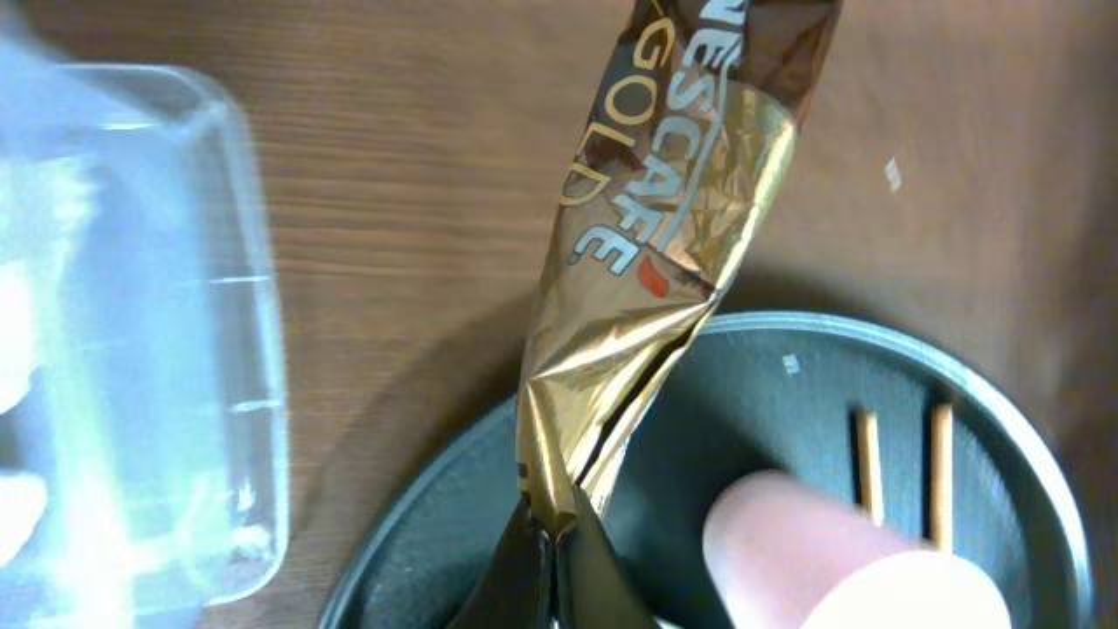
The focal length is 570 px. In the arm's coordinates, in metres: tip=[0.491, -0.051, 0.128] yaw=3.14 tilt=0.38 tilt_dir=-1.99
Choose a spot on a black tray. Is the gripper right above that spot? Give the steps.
Black tray: at (778, 373)
Where the gripper would land: (505, 362)
Offset right in the image ≈ 0.115 m
Offset up in the image ≈ -0.006 m
Image right, in the arm's axes = (cos(yaw), sin(yaw)) = (cos(3.14), sin(3.14)) = (-1.000, 0.002)
Image up, in the arm's axes = (-sin(yaw), cos(yaw)) = (-0.002, -1.000)
Move = offset right × image right + offset up × image up = 0.115 × (-1.000, 0.002) + (-0.006) × (-0.002, -1.000) = (-0.115, 0.006) m
New position = tip + move = (0.491, -0.051) + (-0.115, 0.006) = (0.376, -0.045) m
Length of the move = √((-0.115)² + 0.006²) = 0.115 m
Lined up (within 0.02 m)? 0.115 ≥ 0.02, so no
